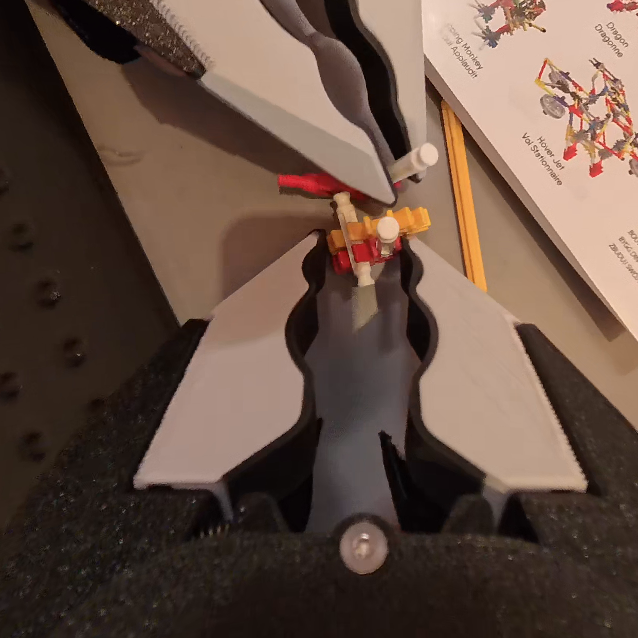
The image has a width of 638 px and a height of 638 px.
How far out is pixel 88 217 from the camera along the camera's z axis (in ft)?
0.506

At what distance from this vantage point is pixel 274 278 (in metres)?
0.110

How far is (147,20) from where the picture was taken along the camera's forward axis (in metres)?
0.084

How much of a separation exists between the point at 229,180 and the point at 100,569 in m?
0.133

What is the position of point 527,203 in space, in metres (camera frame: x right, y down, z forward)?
(0.074, -0.041, 0.135)

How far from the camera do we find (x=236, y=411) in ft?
0.252

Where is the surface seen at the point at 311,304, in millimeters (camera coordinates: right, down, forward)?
(-1, -4, 103)

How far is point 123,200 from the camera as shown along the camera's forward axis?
0.167 m

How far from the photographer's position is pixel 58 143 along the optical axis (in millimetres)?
157

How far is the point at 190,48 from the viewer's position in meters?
0.088

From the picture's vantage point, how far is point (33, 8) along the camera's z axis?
17.2 cm

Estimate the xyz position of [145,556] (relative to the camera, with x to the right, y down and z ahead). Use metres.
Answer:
(-0.022, 0.030, 0.060)

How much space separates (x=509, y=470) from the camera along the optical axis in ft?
0.209
